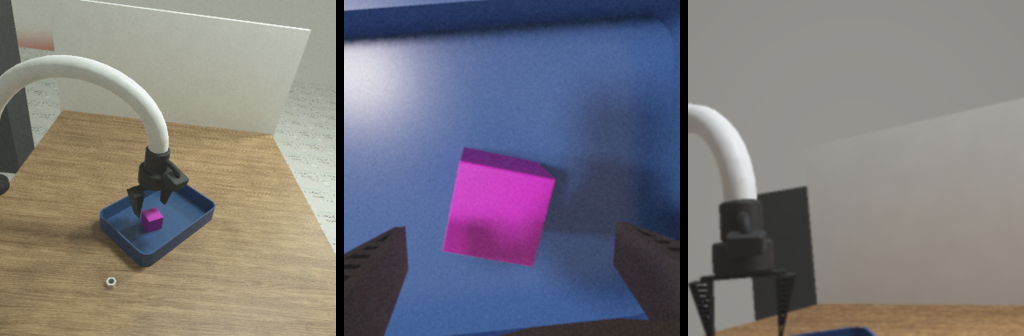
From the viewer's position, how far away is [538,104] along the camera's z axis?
0.165 meters

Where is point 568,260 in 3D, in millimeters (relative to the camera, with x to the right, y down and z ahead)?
(34, 56, 187)

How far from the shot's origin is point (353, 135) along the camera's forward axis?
157mm

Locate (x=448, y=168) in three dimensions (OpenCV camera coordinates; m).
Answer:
(-0.035, 0.000, 0.167)

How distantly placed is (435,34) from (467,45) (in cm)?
1.7

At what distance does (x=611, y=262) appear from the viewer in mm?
191

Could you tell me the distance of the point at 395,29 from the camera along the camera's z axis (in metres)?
0.143

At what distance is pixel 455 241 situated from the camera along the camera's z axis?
13.2 cm

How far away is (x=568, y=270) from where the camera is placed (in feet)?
0.618

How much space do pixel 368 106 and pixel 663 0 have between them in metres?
0.149

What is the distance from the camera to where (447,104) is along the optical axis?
0.160m

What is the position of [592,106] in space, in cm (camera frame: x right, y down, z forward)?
(4.4, -3.4, 16.9)

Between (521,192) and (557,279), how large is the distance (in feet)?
0.278

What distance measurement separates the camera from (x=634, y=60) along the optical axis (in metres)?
0.166

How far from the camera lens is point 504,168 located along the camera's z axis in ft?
0.435
